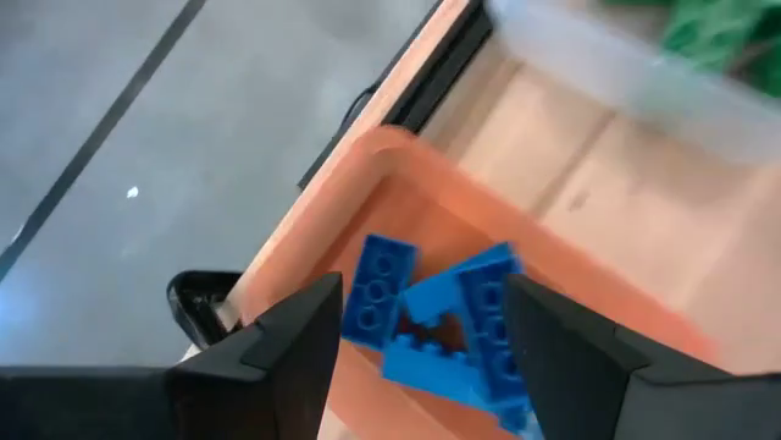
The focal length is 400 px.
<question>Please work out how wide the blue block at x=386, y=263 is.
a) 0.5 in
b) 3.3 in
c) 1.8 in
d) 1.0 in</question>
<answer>d</answer>
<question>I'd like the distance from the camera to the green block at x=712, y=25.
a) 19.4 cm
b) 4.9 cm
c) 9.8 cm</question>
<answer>a</answer>
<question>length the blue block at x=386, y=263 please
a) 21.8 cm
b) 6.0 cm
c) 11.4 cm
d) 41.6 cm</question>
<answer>b</answer>
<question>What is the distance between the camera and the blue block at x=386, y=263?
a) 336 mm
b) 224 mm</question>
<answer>b</answer>
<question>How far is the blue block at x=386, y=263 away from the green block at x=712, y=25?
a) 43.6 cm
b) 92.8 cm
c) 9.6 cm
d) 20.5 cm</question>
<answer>d</answer>
